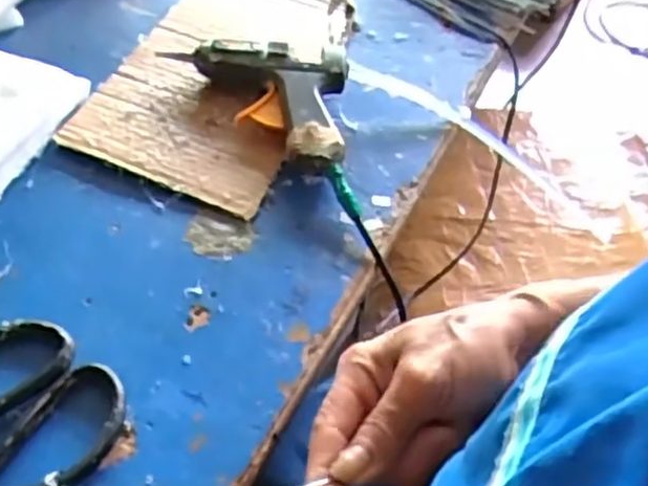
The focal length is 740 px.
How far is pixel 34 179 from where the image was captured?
46.3cm

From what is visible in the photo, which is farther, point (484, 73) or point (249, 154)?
point (484, 73)

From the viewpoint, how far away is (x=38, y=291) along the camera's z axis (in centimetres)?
41.9

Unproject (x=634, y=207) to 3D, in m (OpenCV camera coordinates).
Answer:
(0.327, -0.039, 0.800)

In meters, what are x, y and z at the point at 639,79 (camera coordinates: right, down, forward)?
(0.673, -0.354, 1.605)

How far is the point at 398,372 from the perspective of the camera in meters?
0.335

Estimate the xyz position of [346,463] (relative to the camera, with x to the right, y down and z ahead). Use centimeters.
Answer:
(0.9, 9.4, 32.5)

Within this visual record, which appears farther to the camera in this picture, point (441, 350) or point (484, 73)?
point (484, 73)

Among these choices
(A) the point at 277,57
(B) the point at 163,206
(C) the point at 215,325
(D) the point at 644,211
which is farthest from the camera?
(D) the point at 644,211

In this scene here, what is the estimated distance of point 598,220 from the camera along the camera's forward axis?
2.547ft

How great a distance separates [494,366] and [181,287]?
0.185 m

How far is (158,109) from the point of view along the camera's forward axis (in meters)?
0.510

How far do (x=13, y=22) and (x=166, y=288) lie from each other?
10.87 inches

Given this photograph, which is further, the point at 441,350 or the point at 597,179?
the point at 597,179

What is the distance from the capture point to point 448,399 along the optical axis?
1.081 ft

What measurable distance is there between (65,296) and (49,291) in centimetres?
1.0

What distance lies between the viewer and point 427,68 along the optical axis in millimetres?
586

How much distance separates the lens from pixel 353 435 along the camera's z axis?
1.103 ft

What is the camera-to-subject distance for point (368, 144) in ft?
1.710

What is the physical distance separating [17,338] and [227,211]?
14.7 centimetres

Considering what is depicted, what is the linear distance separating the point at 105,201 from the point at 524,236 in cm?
45.9

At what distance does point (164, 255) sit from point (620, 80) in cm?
141.0

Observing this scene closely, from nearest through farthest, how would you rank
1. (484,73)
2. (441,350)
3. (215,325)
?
(441,350) → (215,325) → (484,73)
